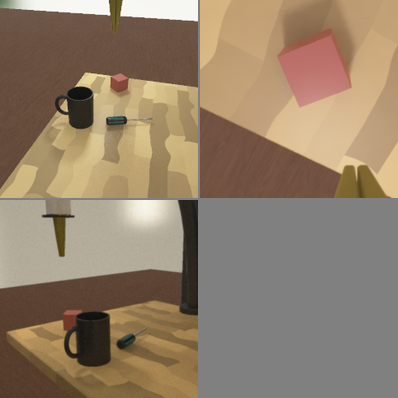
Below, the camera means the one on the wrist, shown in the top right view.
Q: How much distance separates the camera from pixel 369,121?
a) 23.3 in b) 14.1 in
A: b)
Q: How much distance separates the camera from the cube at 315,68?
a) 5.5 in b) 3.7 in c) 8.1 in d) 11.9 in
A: d)
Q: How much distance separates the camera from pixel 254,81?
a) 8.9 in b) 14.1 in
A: b)
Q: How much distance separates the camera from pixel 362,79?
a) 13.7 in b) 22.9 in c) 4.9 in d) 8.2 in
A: a)
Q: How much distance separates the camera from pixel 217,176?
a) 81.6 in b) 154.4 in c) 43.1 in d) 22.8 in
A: c)
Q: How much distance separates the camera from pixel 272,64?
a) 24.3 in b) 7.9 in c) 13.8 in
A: c)
